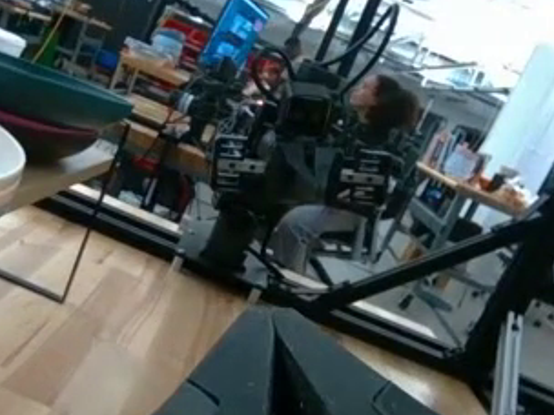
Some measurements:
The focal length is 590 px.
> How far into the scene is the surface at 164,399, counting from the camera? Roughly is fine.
I'd estimate 46 cm.
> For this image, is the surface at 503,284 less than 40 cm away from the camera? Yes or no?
No.
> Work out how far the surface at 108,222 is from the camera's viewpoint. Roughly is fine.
77 cm.
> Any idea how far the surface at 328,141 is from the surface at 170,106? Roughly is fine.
Straight line: 175 cm.
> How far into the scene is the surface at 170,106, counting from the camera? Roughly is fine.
Approximately 229 cm.
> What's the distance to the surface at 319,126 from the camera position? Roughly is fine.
Its depth is about 62 cm.
